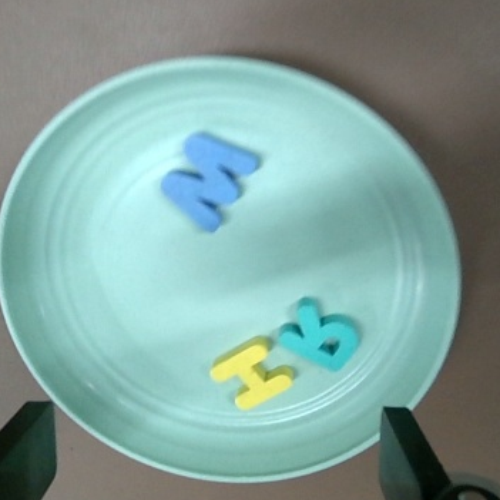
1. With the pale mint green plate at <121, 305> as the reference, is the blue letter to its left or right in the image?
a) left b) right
b
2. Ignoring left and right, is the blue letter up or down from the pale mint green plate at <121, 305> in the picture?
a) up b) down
a
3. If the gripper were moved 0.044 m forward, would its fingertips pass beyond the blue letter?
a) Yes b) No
b
